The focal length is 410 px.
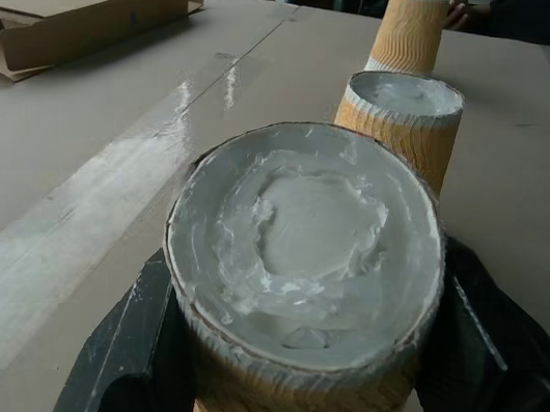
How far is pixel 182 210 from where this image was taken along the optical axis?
0.233ft

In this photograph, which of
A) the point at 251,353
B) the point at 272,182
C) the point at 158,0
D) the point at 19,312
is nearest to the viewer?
the point at 251,353

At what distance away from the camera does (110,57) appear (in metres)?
0.42

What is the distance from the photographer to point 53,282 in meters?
0.19

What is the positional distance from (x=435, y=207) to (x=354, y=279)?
20 millimetres

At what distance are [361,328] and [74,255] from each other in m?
0.19

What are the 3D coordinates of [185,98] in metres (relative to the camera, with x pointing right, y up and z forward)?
(-0.079, 0.095, 0.363)

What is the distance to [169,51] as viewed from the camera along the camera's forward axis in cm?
45.0

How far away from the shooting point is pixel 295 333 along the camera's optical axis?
0.06 m

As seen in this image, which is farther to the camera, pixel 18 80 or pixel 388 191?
pixel 18 80

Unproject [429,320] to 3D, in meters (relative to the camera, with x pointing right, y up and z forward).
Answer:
(0.024, -0.018, 0.063)

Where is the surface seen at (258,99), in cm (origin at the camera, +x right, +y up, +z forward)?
(-1.5, 9.6, 37.3)

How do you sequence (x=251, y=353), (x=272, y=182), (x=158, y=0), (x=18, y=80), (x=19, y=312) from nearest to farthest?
(x=251, y=353), (x=272, y=182), (x=19, y=312), (x=18, y=80), (x=158, y=0)

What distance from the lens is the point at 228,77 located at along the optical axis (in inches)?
15.98

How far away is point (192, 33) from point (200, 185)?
1.586 feet

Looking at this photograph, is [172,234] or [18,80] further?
[18,80]

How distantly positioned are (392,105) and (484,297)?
0.14 meters

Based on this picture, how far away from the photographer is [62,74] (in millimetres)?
382

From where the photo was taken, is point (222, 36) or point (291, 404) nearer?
point (291, 404)

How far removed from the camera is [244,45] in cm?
48.4

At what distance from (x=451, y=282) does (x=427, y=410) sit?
25mm

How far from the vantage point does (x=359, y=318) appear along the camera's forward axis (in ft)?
0.20
